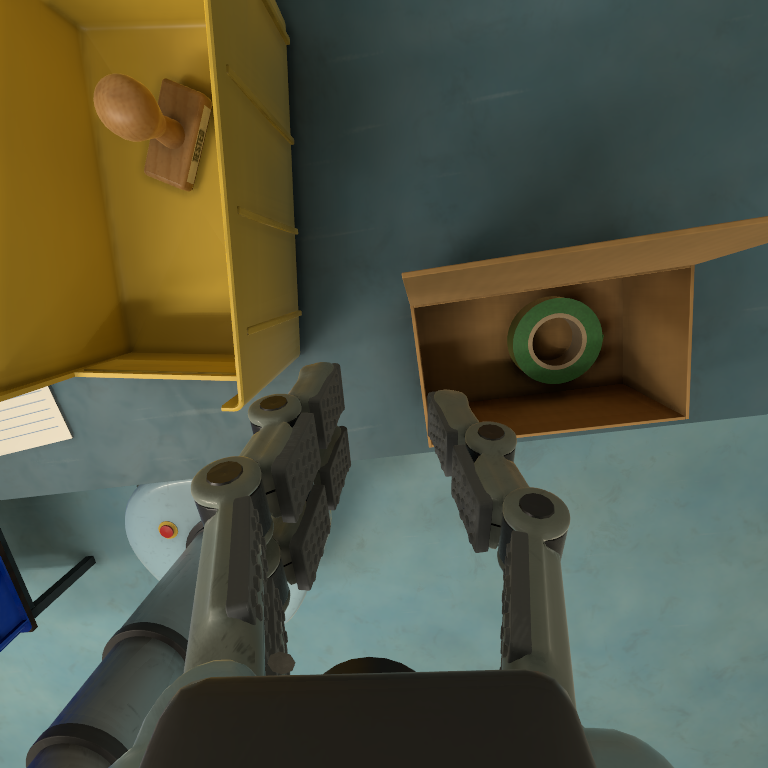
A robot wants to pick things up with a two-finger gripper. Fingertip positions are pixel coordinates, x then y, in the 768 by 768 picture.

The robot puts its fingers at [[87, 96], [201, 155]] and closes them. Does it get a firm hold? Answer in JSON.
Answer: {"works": true}

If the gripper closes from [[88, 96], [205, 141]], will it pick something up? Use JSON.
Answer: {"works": true}

